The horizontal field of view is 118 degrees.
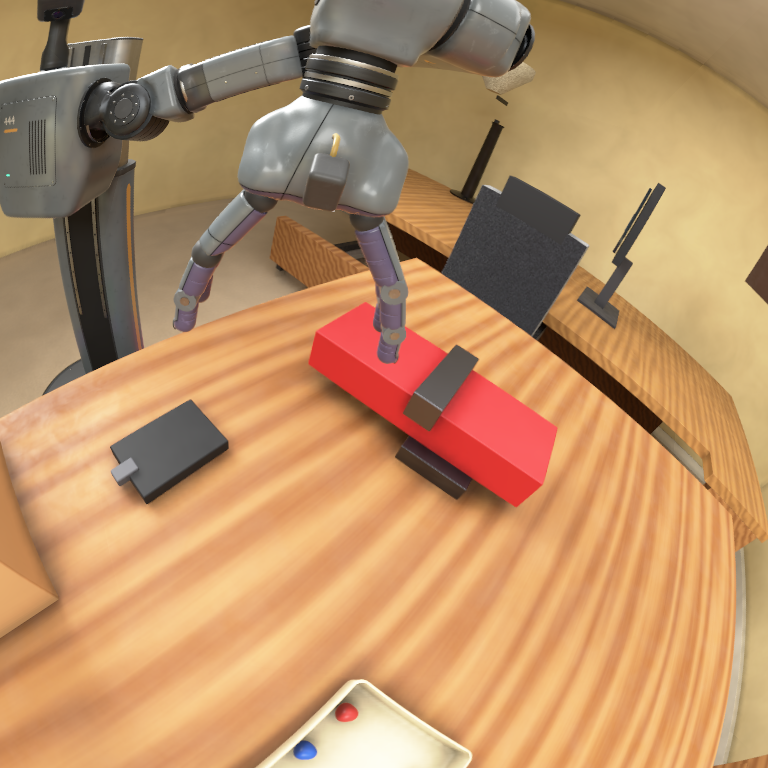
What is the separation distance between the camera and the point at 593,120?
74.89 inches

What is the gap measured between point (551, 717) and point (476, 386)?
17.27 inches

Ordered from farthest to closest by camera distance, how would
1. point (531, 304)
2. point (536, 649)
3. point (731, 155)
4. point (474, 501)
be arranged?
point (731, 155), point (531, 304), point (474, 501), point (536, 649)

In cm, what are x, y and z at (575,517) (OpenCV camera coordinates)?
(29.5, 20.5, 49.6)

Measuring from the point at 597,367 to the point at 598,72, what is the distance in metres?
2.21

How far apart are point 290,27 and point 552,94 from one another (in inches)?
90.30

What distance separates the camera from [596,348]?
130.8 cm

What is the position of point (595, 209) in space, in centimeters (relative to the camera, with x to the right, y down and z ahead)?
(154.7, -127.6, 221.5)

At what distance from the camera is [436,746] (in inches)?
9.15

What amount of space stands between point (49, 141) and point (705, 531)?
1534mm

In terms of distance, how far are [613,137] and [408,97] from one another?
5.872 feet

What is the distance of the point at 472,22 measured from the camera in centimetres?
14.1

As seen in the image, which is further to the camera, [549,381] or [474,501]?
[549,381]

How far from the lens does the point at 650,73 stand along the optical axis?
1451mm

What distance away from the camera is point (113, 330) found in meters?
0.90

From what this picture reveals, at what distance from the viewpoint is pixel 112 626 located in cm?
22.5

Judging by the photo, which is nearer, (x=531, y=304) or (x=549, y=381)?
(x=549, y=381)

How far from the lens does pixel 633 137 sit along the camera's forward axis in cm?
178.7

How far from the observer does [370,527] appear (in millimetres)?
398

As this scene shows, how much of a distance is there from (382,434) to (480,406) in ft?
0.45

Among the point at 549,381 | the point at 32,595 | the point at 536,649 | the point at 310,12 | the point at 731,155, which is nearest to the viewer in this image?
the point at 32,595

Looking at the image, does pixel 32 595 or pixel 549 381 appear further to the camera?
pixel 549 381

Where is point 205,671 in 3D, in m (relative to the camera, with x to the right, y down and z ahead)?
(-0.158, 0.255, 0.234)
